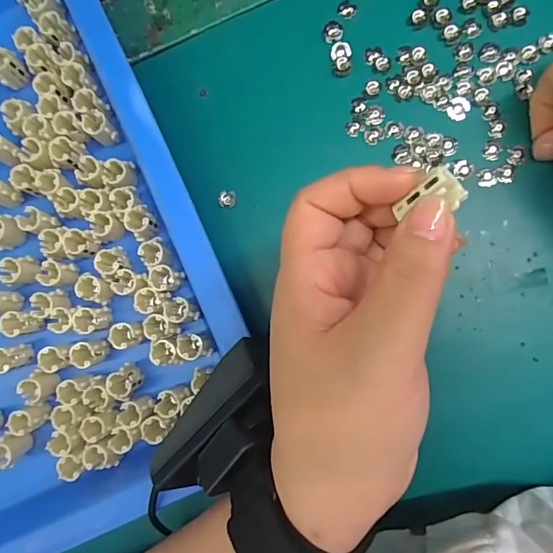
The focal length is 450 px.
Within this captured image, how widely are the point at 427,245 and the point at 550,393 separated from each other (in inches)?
5.72

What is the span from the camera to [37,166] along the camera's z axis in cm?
25.9

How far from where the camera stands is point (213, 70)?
27.1cm

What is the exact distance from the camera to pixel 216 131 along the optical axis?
269 mm

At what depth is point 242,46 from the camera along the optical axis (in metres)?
0.268

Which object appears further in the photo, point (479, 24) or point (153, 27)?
point (153, 27)

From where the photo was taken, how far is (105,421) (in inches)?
9.53

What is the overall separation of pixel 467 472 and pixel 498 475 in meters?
0.015

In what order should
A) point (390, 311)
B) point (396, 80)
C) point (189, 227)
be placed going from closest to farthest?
1. point (390, 311)
2. point (189, 227)
3. point (396, 80)

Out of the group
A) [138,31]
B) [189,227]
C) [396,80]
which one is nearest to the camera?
[189,227]

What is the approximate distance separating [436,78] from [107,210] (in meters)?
0.196

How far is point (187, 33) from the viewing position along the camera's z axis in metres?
0.273

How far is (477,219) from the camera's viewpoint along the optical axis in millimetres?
240

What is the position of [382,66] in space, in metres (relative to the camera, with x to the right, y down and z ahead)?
(0.060, -0.118, 0.252)

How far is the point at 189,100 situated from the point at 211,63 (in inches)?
1.04

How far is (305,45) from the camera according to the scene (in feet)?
0.851

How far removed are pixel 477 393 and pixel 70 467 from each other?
22.3 cm

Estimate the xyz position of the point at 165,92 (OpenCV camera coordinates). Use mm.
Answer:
(-68, -113, 273)

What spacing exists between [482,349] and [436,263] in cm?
11.9

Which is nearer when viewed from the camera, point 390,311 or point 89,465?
point 390,311

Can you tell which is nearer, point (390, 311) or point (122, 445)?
point (390, 311)

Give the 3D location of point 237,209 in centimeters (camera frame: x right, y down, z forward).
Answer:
(-2.3, -3.9, 26.1)

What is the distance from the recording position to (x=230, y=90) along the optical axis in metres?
0.269
